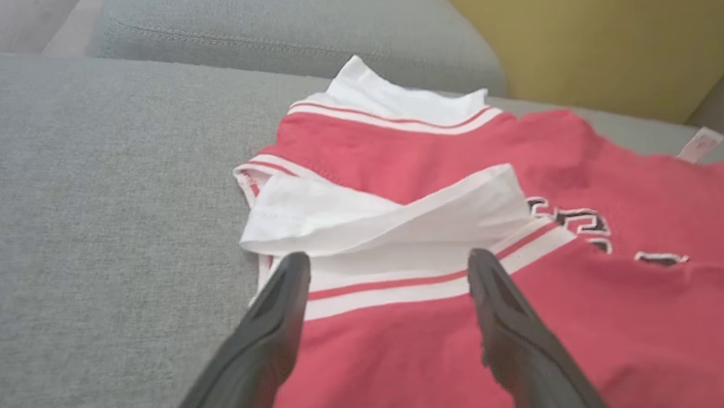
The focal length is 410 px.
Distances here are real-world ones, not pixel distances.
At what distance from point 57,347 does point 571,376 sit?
0.161 meters

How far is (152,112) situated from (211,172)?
0.245 ft

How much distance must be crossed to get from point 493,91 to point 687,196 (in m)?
0.357

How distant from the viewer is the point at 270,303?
0.086 m

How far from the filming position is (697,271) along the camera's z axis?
21.2 centimetres

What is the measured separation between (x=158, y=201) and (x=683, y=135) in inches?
21.32

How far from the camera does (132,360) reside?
0.141 meters

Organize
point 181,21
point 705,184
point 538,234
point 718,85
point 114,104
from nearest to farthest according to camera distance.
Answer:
point 538,234, point 114,104, point 705,184, point 181,21, point 718,85

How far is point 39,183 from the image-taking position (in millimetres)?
195

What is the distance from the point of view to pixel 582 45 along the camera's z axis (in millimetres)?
547

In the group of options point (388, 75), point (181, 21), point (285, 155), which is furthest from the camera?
point (388, 75)

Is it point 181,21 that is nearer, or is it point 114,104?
point 114,104

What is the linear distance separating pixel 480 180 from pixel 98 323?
0.165 m

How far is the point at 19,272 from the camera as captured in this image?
15.8 cm

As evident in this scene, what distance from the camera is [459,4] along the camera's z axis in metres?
0.818

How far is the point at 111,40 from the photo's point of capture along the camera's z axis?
46.1cm

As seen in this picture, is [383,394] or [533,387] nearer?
[533,387]

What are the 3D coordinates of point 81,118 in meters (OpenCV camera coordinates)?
(-0.161, -0.049, 0.242)

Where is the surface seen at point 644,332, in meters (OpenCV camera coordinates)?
(0.138, 0.062, 0.183)

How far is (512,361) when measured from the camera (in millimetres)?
75

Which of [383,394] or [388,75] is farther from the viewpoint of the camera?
[388,75]

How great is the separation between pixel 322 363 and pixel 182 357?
5.2 centimetres

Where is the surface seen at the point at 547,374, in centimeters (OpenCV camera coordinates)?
(3.2, 2.9, 6.6)
